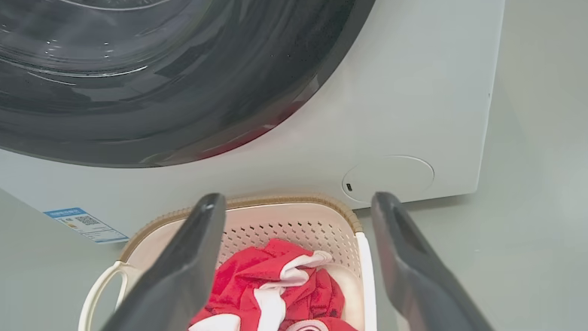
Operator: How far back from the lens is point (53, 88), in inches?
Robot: 14.1 in
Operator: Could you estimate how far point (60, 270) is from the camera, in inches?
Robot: 28.7 in
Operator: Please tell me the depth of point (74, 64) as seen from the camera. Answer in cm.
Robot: 35.1 cm
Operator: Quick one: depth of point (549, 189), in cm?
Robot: 49.7 cm
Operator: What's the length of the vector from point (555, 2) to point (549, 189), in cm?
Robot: 46.9 cm
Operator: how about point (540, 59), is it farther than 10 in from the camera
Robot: yes
